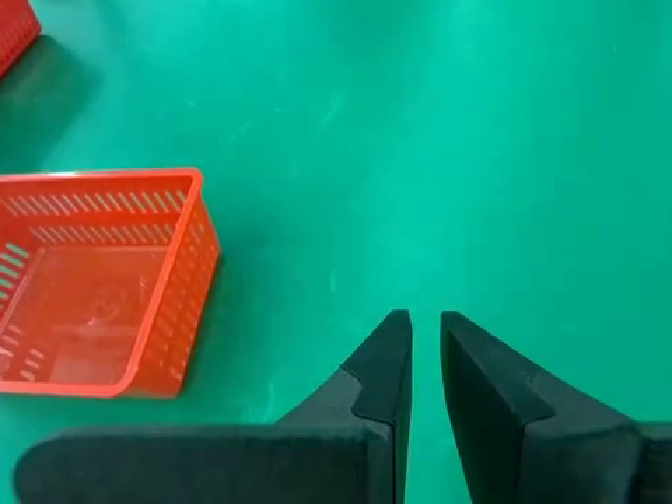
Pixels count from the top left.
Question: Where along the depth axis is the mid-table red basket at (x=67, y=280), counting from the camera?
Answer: Approximately 11.4 in.

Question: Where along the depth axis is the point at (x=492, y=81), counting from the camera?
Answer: Approximately 12.0 in.

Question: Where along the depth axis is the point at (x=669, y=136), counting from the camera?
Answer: Approximately 9.9 in.

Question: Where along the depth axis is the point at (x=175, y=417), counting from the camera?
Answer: Approximately 9.1 in.

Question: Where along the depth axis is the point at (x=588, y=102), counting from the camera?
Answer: Approximately 11.0 in.

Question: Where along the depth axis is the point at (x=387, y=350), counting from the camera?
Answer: Approximately 3.2 in.

